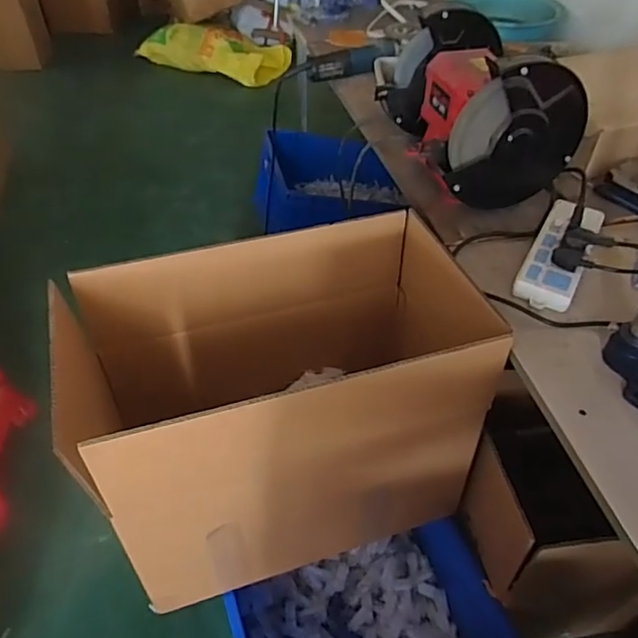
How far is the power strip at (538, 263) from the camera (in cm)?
84.0
